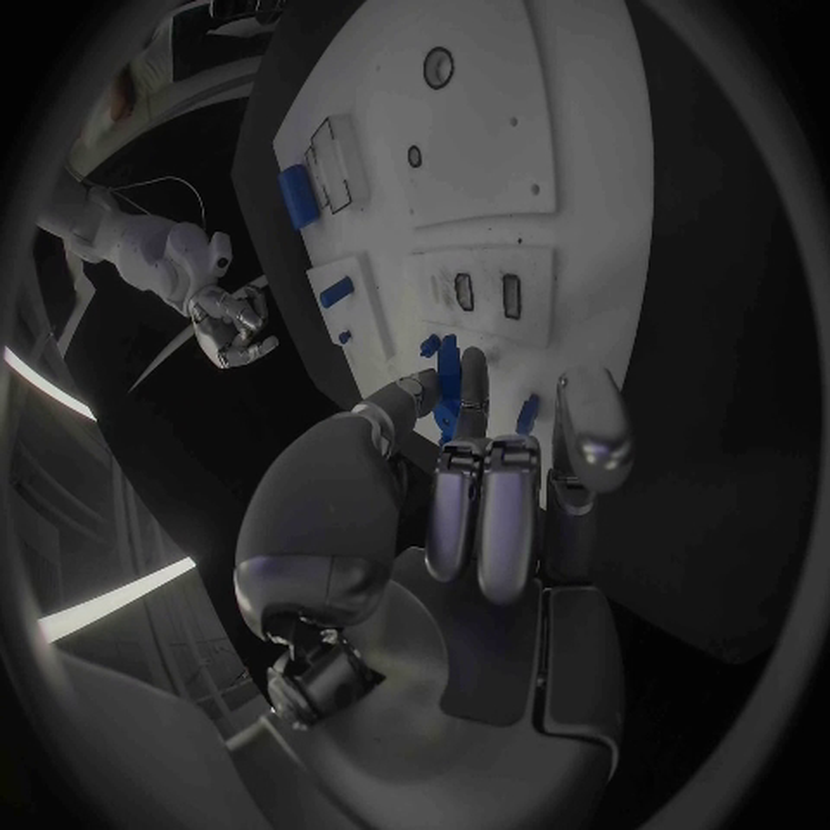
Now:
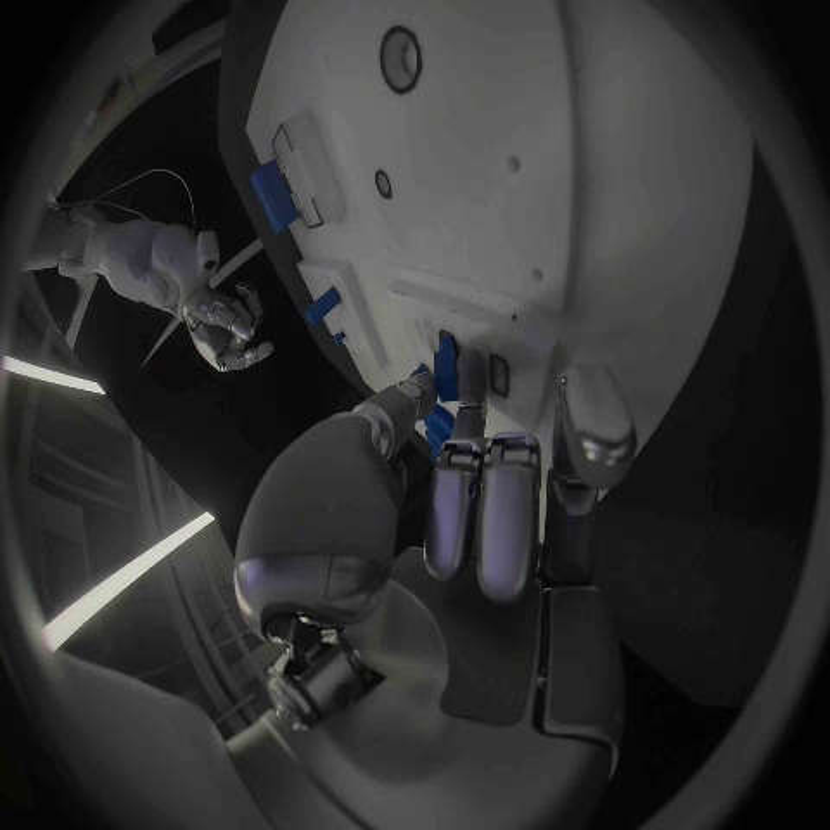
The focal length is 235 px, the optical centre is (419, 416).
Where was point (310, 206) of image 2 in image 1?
[340, 189]
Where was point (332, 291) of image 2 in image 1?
[345, 280]
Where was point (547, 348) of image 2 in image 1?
[549, 250]
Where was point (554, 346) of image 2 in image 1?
[553, 249]
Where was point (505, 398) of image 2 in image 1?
[518, 320]
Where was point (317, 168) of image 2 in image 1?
[350, 158]
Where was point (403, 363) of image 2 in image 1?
[410, 348]
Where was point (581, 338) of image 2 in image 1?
[572, 236]
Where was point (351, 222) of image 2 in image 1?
[374, 207]
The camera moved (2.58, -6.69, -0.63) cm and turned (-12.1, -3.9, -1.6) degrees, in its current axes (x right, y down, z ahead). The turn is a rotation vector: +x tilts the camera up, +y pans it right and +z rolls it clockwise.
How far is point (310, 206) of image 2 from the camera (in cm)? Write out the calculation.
In image 1: (340, 189)
Lens distortion: too large to triangulate
Depth by eye: about 13.4 cm
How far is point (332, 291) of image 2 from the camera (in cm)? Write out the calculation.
In image 1: (345, 280)
Lens distortion: too large to triangulate
Depth by eye: about 21.2 cm
